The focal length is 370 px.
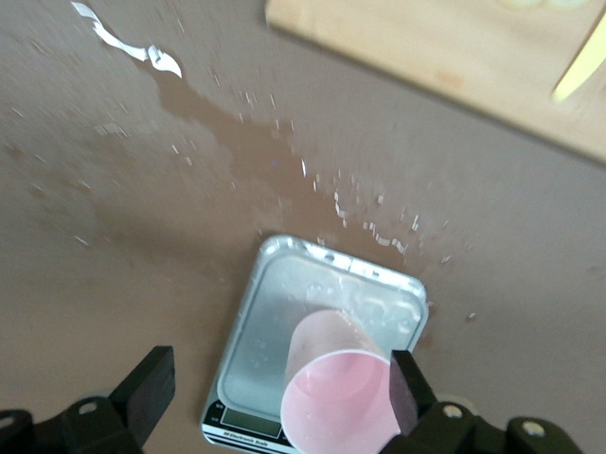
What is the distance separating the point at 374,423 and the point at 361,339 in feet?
0.179

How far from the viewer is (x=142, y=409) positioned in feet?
0.399

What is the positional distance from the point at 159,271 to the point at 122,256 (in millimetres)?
33

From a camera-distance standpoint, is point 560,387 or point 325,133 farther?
point 560,387

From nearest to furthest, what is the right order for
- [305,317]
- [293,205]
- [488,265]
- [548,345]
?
[305,317] → [293,205] → [488,265] → [548,345]

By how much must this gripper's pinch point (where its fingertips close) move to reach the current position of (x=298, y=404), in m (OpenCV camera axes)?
(0.006, 0.053, 0.079)

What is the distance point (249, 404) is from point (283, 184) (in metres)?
0.183

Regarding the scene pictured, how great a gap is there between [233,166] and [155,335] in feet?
0.540

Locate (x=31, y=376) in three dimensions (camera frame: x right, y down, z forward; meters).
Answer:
(-0.244, 0.130, 0.324)

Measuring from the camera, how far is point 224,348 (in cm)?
30.4

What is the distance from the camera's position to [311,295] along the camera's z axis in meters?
0.284

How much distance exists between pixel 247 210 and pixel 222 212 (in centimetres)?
2.1

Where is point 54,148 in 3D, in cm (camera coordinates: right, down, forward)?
(-19.8, -6.5, 28.6)

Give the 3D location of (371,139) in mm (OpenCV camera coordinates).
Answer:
(54, -75, 301)

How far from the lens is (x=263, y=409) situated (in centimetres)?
30.2

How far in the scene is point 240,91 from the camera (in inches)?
11.29

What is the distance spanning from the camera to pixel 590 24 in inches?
11.21

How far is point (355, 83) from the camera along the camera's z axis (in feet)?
0.956

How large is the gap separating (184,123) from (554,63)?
298 mm

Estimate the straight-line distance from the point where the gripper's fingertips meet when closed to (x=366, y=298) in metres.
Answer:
0.137

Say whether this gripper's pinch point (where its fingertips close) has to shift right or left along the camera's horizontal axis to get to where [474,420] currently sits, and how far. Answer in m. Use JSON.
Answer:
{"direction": "right", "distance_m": 0.058}

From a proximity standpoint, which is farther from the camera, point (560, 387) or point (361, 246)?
point (560, 387)

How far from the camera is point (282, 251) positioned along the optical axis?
0.282m

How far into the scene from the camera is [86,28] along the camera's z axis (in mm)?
271

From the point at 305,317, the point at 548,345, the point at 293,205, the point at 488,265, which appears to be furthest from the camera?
the point at 548,345

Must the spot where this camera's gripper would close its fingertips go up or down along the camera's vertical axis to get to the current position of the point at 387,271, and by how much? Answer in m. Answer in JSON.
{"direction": "up", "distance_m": 0.028}

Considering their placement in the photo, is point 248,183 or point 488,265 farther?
point 488,265
